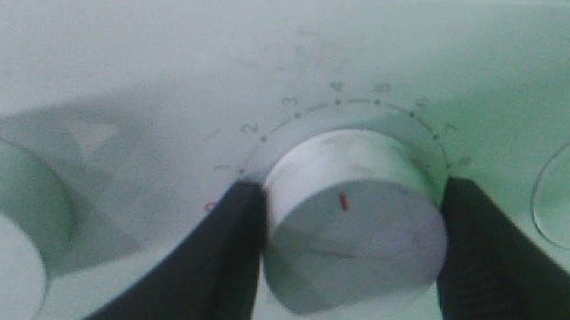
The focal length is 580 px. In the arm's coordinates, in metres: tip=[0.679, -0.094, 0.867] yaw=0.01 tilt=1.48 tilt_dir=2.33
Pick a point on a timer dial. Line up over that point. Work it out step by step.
Timer dial: pixel (358, 246)
Spot straight below the gripper: (346, 228)
Offset right in the image ≈ 0.013 m
Offset up in the image ≈ -0.006 m
Image right, in the arm's axes = (cos(yaw), sin(yaw)) = (cos(0.01), sin(0.01)) = (1.000, 0.010)
Image up, in the arm's axes = (-sin(yaw), cos(yaw)) = (-0.010, 1.000)
Move = offset right × image right + offset up × image up = 0.013 × (1.000, 0.010) + (-0.006) × (-0.010, 1.000) = (0.013, -0.006) m
New position = tip + move = (0.679, -0.094) + (0.013, -0.006) = (0.692, -0.100) m
Length of the move = √(0.013² + (-0.006)²) = 0.014 m
Lined up before moving (within 0.02 m)? 0.014 < 0.02, so yes
